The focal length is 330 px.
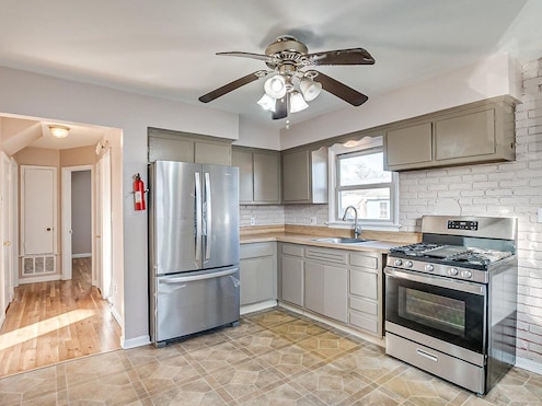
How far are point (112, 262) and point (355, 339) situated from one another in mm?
2999

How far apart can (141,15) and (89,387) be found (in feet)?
8.58

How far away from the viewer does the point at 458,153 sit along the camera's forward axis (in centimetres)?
271

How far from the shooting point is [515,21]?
6.65ft

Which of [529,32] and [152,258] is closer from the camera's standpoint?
[529,32]

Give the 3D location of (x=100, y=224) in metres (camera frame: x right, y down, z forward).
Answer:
(-2.53, 0.33, 5.02)

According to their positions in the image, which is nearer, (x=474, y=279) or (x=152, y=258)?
(x=474, y=279)

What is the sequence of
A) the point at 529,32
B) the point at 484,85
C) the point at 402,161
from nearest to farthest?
the point at 529,32 < the point at 484,85 < the point at 402,161

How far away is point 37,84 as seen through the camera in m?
2.86

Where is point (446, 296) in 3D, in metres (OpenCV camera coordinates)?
(1.32, 0.70, 2.42)

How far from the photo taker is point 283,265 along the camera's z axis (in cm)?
415

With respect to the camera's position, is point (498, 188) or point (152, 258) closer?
point (498, 188)

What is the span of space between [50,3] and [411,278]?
3.02 metres

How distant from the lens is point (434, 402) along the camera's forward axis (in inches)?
86.3

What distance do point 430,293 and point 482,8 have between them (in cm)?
196

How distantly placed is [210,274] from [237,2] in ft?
8.15

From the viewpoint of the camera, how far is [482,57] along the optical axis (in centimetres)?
252

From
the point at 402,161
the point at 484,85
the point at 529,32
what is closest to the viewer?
the point at 529,32

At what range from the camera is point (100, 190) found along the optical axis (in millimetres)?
4977

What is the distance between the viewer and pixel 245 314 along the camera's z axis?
404 centimetres

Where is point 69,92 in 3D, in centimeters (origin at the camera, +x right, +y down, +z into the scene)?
(-177, -97, 300)

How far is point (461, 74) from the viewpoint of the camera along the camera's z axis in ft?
8.83

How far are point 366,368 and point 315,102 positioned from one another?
8.79 ft
